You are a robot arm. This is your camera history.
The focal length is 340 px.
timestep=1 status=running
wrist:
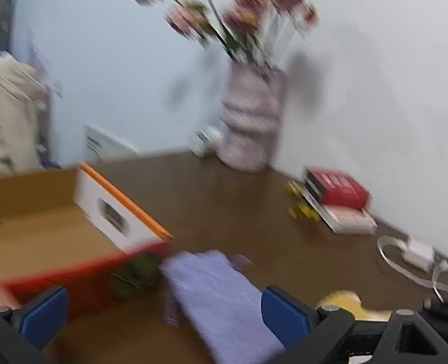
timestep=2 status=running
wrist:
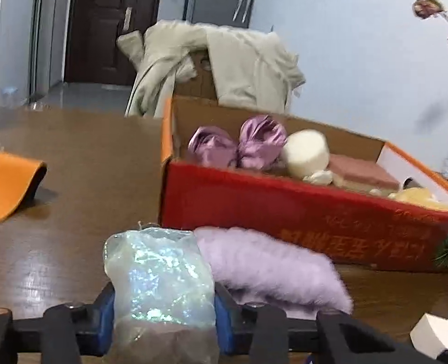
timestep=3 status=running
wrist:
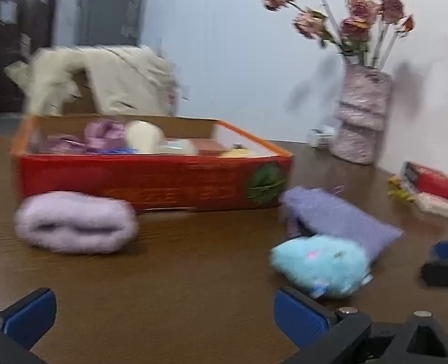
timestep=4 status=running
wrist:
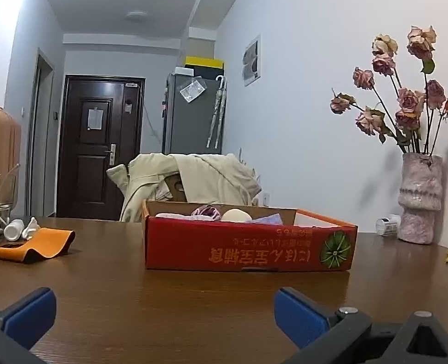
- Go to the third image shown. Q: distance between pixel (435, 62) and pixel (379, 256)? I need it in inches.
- The distance from pixel (435, 62) to pixel (379, 256) is 22.9 inches.
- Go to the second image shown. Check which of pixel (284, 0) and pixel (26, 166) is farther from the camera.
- Out of pixel (284, 0) and pixel (26, 166), the one further from the camera is pixel (284, 0).
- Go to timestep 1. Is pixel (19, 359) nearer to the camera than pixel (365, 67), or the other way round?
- Of pixel (365, 67) and pixel (19, 359), the lower depth value goes to pixel (19, 359).
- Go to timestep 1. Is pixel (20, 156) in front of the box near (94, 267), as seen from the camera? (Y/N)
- N
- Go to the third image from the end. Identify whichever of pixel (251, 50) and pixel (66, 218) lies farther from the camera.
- Between pixel (66, 218) and pixel (251, 50), the one that lies farther from the camera is pixel (251, 50).
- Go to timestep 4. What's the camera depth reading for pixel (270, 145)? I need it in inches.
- Looking through the camera, pixel (270, 145) is about 86.3 inches away.
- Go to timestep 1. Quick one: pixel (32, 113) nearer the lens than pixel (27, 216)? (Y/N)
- N
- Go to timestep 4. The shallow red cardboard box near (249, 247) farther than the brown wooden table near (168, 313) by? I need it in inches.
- The range offset of the shallow red cardboard box near (249, 247) beyond the brown wooden table near (168, 313) is 6.3 inches.
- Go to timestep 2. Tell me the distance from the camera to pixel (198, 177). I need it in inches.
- Pixel (198, 177) is at a depth of 8.5 inches.
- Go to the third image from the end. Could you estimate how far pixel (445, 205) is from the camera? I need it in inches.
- Relative to the camera, pixel (445, 205) sits at a depth of 13.4 inches.
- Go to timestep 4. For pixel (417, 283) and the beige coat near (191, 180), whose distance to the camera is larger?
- When pixel (417, 283) and the beige coat near (191, 180) are compared by camera distance, the farther is the beige coat near (191, 180).
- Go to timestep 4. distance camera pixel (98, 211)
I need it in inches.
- The image puts pixel (98, 211) at a depth of 186.9 inches.
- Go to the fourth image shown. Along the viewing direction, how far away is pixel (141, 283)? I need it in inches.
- Relative to the camera, pixel (141, 283) sits at a depth of 14.9 inches.
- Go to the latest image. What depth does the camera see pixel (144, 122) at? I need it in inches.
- The distance between the lens and pixel (144, 122) is 192.0 inches.
